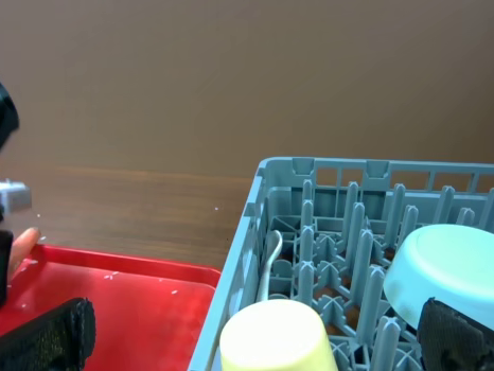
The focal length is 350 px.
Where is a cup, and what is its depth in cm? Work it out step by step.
Pixel: (274, 342)
Edges: (219, 340), (328, 340)
Size in pixels = 328 - 219 = 109 px
Physical size ≈ 5.6 cm
Depth = focal length × physical size / size in pixels = 350 × 5.6 / 109 = 18.0 cm
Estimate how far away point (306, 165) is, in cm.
45.0
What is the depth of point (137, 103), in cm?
63.4
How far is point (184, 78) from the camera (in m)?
0.60
